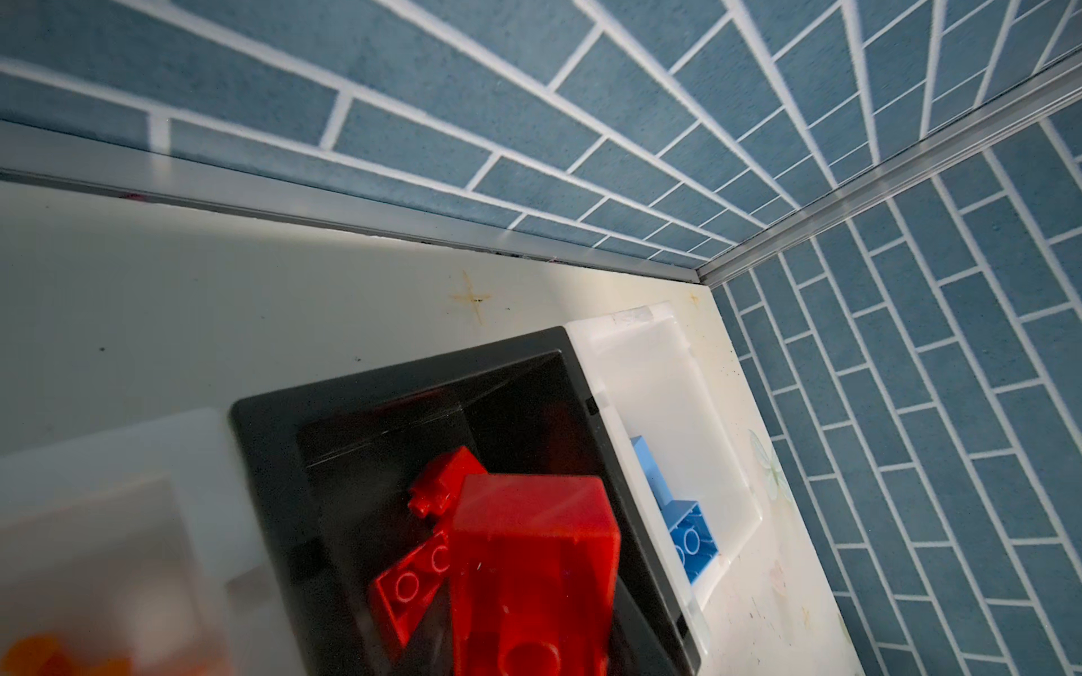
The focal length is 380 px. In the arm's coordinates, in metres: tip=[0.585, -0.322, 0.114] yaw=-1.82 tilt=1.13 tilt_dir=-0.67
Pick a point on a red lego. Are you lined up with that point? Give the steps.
Red lego: pixel (403, 587)
Spot straight below the gripper: (404, 581)
Offset right in the picture ≈ 0.000 m
Offset up in the picture ≈ -0.002 m
Picture right, in the arm's axes = (cos(yaw), sin(yaw)) = (cos(-1.82), sin(-1.82)) = (-0.247, -0.969)
Picture up, in the arm's axes = (-sin(yaw), cos(yaw)) = (0.969, -0.247)
Move = offset right × picture right + offset up × picture up = 0.000 × (-0.247, -0.969) + (-0.002) × (0.969, -0.247) = (-0.002, 0.000) m
New position = tip + move = (0.585, -0.322) + (-0.002, 0.000) = (0.583, -0.322) m
Length of the move = √((-0.002)² + 0.000²) = 0.002 m
Lined up (within 0.02 m)? 0.002 < 0.02, so yes
